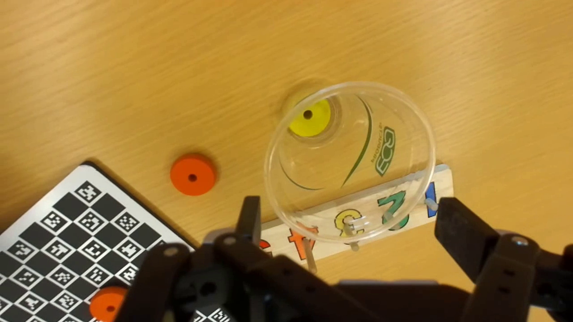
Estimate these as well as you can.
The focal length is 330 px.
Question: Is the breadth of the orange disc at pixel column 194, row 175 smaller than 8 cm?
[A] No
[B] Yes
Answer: B

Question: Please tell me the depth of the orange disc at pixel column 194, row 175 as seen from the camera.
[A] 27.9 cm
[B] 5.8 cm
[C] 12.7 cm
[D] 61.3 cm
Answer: A

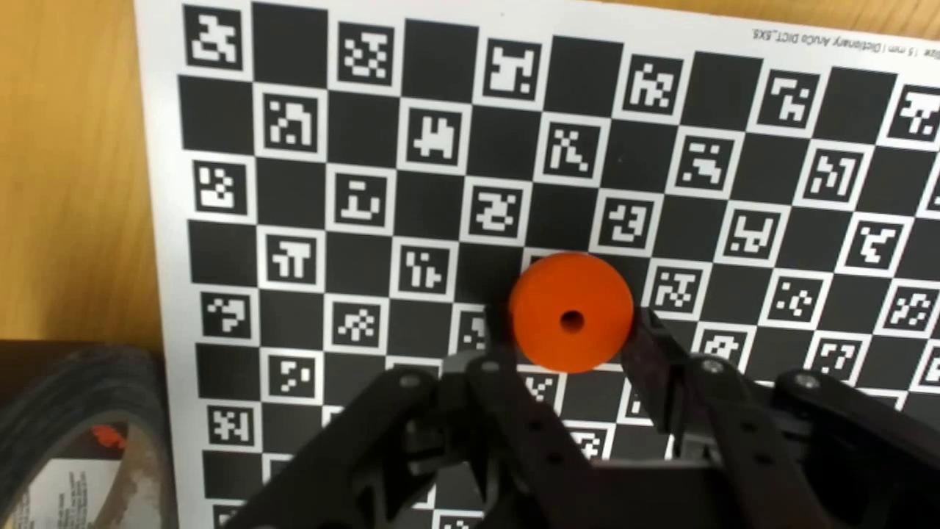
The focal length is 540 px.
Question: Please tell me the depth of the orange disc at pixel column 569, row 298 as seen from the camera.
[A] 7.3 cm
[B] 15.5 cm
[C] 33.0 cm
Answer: B

